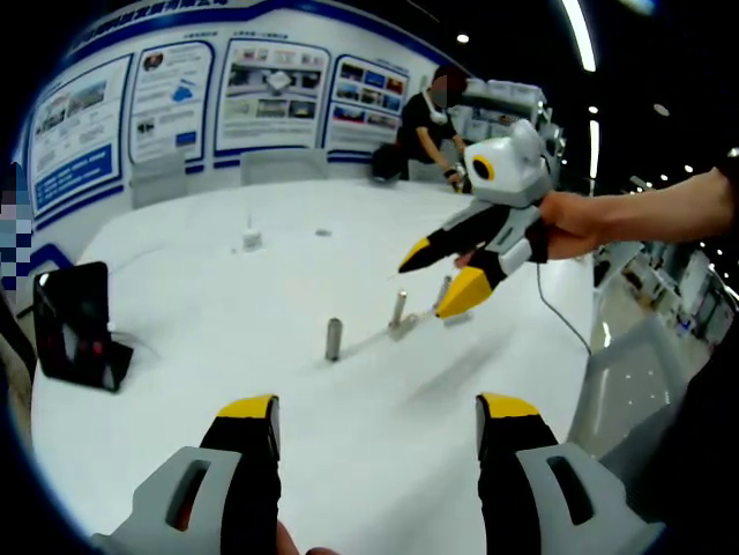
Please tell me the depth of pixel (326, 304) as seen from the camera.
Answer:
13.6 in
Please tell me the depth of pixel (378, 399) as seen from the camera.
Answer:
9.2 in
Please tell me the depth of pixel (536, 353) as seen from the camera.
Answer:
12.5 in
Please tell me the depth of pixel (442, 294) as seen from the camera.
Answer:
14.2 in
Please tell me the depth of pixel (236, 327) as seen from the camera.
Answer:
10.8 in
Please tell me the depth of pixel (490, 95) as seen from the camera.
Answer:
69.0 in
